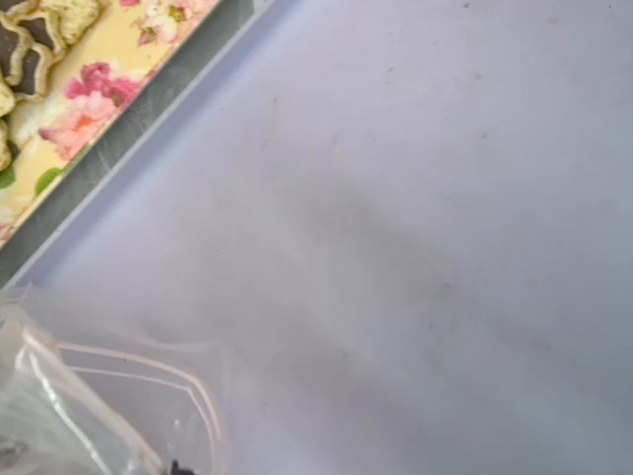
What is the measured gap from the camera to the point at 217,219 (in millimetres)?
198

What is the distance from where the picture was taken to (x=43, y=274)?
19.0 centimetres

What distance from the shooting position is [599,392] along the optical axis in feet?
0.61

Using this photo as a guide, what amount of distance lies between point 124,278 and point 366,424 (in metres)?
0.10

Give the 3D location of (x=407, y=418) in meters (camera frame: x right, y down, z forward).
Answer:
(0.026, 0.053, 0.182)

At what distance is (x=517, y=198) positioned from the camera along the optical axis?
202mm

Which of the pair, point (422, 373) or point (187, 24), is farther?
point (187, 24)

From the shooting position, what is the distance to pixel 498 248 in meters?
0.20

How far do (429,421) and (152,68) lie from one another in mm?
164

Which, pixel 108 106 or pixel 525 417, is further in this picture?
pixel 108 106

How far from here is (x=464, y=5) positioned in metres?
0.22

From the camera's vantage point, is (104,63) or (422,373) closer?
(422,373)

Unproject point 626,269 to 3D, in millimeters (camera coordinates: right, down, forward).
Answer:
(92, 9, 196)

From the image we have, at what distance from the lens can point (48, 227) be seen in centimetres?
19.8

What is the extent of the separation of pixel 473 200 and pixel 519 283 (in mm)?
29

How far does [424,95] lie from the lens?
211 millimetres

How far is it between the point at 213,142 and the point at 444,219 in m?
0.09

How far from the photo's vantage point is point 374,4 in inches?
8.69

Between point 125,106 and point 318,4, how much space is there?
0.299 ft

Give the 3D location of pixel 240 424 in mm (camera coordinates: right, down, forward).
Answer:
(-27, 60, 180)

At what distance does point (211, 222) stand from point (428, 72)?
9.8 centimetres
